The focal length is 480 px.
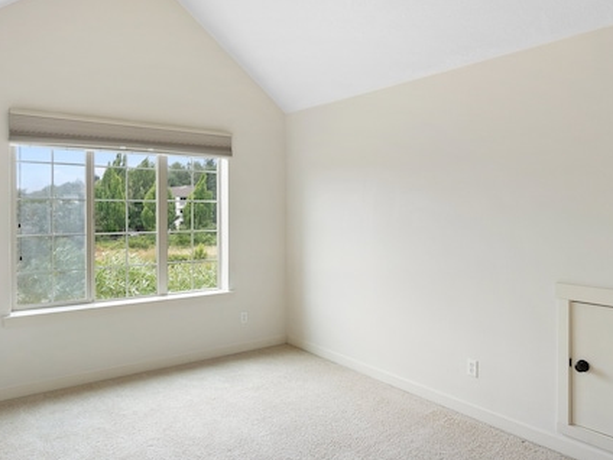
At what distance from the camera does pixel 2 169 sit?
11.1 feet

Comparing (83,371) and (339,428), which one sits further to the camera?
(83,371)

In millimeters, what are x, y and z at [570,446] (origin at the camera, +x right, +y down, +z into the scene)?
(1452, 1183, 2724)

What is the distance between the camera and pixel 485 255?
10.2ft

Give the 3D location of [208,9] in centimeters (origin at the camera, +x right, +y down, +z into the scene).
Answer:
(-81, -184, 391)

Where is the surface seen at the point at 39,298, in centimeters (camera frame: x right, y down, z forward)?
(-200, 51, 366)

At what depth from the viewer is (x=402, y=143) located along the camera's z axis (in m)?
3.61

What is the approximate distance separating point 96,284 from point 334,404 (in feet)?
6.86

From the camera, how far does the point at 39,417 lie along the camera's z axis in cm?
319

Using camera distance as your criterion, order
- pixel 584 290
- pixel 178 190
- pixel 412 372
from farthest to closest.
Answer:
pixel 178 190
pixel 412 372
pixel 584 290

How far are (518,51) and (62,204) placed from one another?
339 centimetres

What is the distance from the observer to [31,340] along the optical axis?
355 cm

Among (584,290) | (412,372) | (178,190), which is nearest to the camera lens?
(584,290)

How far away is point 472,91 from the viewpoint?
310 cm

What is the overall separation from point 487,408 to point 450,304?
2.22ft

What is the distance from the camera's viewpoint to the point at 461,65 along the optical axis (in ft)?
10.3

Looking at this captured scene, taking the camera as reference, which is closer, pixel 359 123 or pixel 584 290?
pixel 584 290

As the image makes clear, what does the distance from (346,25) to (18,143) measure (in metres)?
2.48

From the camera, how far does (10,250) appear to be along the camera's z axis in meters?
3.46

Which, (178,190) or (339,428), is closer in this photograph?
(339,428)

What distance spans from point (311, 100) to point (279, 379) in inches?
95.8

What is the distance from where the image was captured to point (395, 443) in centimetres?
287

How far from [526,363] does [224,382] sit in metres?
2.18
